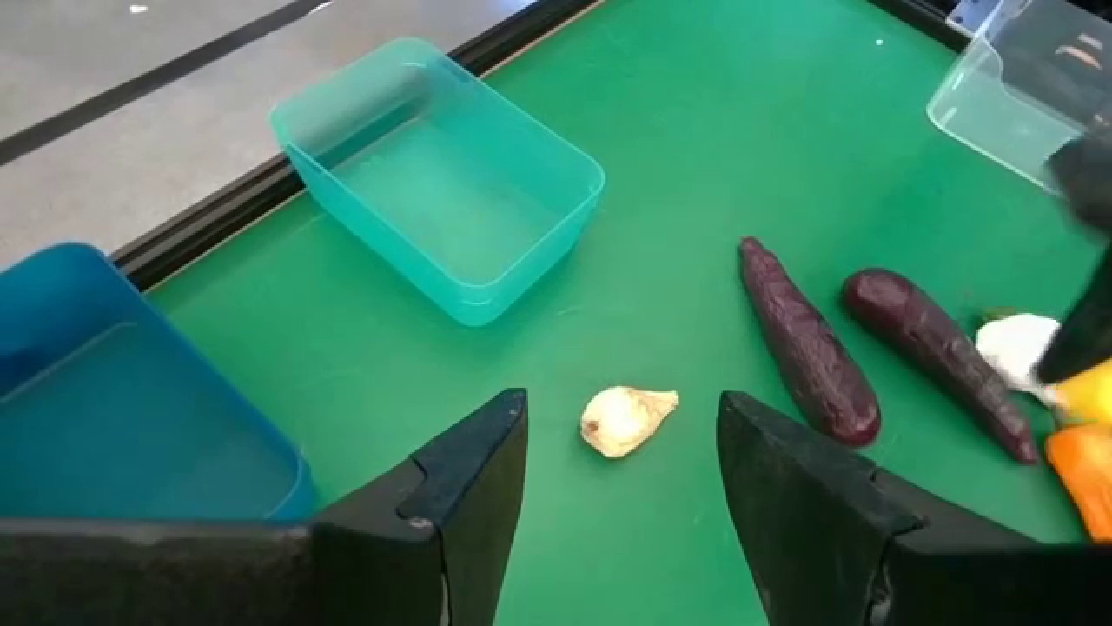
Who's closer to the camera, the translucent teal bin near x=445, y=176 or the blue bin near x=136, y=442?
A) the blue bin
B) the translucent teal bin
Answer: A)
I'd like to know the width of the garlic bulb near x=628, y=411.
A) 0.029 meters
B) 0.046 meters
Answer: B)
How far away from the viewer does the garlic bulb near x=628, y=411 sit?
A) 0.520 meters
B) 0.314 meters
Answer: B)
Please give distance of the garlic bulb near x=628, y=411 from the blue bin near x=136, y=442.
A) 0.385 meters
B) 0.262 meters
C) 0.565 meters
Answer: B)
